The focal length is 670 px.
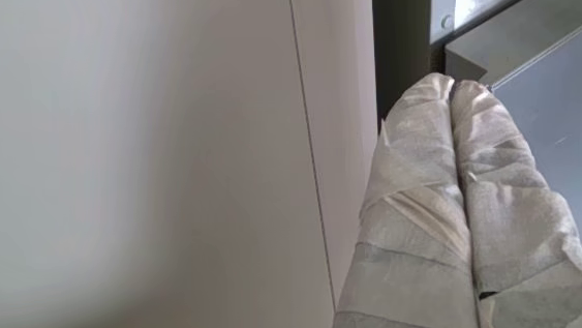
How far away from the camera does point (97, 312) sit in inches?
18.84

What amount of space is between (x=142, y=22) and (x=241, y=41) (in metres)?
0.07

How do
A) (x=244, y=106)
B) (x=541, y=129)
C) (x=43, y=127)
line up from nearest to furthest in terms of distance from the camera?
(x=43, y=127) → (x=244, y=106) → (x=541, y=129)

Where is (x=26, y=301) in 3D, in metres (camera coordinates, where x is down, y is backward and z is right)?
(0.081, -0.433, -0.156)

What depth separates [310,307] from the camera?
0.66 m

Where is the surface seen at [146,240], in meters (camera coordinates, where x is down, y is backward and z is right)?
(0.050, -0.467, -0.095)

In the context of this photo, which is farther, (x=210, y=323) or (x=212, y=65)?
(x=210, y=323)

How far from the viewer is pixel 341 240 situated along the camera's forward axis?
0.62 meters

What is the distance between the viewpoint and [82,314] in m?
0.47

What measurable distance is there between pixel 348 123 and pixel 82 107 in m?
0.22

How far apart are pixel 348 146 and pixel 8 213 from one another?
255 mm

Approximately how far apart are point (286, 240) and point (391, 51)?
0.18 metres

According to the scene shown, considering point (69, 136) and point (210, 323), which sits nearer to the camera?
point (69, 136)

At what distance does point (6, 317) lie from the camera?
430mm

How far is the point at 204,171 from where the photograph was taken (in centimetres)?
46.3

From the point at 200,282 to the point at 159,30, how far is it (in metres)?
0.22

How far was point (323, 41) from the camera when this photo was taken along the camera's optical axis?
462 mm

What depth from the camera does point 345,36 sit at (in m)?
0.47

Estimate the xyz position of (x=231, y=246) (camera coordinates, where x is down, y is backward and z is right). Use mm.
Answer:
(62, -527, -45)

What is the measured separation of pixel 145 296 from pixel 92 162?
133 millimetres

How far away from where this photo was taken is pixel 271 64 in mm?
441

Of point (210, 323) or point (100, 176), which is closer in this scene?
point (100, 176)

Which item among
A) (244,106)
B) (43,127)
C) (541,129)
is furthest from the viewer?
(541,129)
